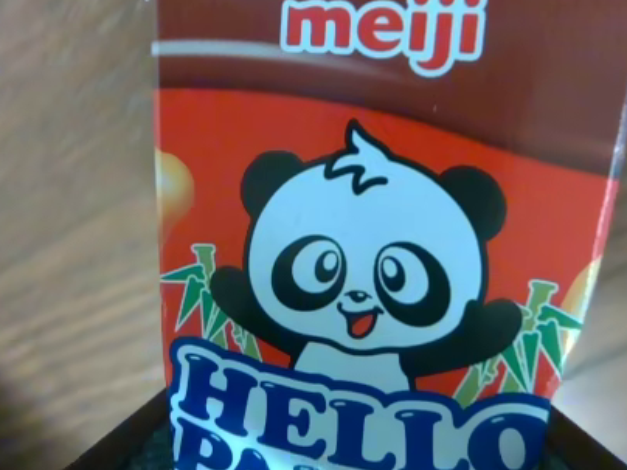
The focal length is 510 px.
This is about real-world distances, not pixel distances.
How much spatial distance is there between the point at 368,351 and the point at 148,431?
3.5cm

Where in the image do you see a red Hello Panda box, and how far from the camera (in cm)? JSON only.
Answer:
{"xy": [396, 191], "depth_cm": 5.9}

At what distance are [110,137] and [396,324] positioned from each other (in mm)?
84

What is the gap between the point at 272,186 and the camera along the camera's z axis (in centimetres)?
6.1

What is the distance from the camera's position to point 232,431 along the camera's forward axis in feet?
0.220

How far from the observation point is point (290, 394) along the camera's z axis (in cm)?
6.4

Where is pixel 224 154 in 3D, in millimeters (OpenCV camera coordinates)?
(-11, -10, 62)

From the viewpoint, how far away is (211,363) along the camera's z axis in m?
0.067

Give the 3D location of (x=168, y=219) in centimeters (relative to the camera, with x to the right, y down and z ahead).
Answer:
(-1.8, -0.2, 6.5)

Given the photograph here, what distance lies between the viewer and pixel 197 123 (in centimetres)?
6.2

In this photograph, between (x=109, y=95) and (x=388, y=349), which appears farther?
(x=109, y=95)

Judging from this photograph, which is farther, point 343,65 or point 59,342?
point 59,342

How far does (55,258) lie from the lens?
128mm

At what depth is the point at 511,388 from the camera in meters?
0.060

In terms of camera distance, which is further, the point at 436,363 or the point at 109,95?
the point at 109,95

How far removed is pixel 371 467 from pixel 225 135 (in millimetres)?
45

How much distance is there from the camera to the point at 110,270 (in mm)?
126
